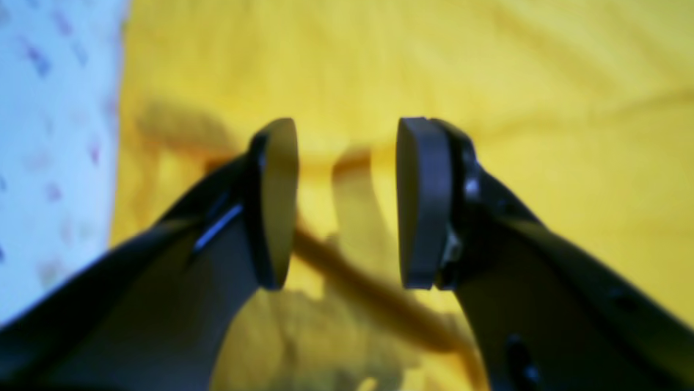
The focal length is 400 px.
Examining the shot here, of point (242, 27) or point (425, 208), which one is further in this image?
point (242, 27)

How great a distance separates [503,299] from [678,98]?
0.191 meters

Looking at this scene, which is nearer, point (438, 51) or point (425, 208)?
point (425, 208)

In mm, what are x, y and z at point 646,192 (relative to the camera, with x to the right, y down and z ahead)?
(141, -2, 182)

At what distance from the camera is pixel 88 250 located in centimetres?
19.1

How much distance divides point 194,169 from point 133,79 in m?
0.063

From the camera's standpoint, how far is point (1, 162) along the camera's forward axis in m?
0.204

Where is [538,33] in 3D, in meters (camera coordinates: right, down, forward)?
(0.103, -0.087, 0.207)

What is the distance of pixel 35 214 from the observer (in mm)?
197

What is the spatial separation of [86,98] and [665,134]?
29.5 cm

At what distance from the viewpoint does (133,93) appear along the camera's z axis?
211 mm

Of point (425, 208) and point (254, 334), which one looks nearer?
point (425, 208)

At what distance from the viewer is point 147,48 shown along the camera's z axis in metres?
0.217

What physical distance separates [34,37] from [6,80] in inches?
1.13

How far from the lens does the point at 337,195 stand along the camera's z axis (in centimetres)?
19.2

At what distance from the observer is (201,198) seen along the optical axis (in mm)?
87

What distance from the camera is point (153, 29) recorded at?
220 millimetres

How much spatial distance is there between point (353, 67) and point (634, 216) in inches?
6.01

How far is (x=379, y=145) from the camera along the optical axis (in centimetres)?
19.6

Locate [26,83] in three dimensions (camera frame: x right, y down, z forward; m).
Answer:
(-0.173, -0.060, 0.214)

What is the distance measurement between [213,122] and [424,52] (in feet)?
0.383
